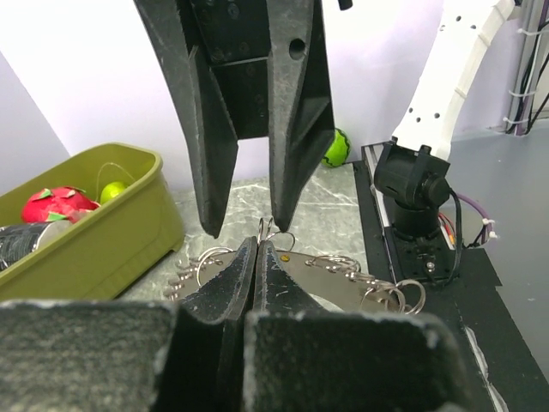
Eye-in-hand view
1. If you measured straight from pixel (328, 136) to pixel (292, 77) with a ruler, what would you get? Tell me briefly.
2.2 inches
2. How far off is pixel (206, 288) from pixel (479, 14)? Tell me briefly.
Roughly 17.4 inches in a straight line.
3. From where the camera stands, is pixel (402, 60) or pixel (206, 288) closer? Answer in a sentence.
Pixel (206, 288) is closest.
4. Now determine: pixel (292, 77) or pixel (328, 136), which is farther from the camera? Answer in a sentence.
That's pixel (328, 136).
